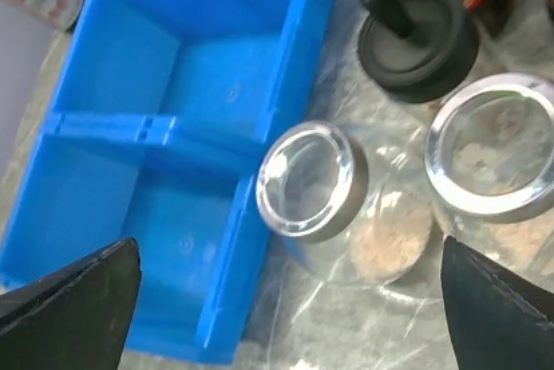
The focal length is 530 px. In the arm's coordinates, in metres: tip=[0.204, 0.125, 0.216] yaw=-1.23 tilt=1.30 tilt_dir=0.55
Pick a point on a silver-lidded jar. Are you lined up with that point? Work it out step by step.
Silver-lidded jar: at (529, 157)
Spot straight below the gripper: (517, 316)
Offset right in the picture ≈ 0.043 m
Offset up in the picture ≈ 0.055 m
Picture right, in the arm's axes = (cos(yaw), sin(yaw)) = (cos(-1.23), sin(-1.23)) = (0.334, -0.942)
Picture up, in the arm's axes = (-sin(yaw), cos(yaw)) = (0.942, 0.334)
Move = offset right × picture right + offset up × picture up = 0.043 × (0.334, -0.942) + 0.055 × (0.942, 0.334) = (0.066, -0.022) m
New position = tip + move = (0.204, 0.125) + (0.066, -0.022) = (0.270, 0.103) m
Distance to move = √(0.066² + (-0.022)²) = 0.070 m
Lined up (within 0.02 m)? 0.070 ≥ 0.02, so no
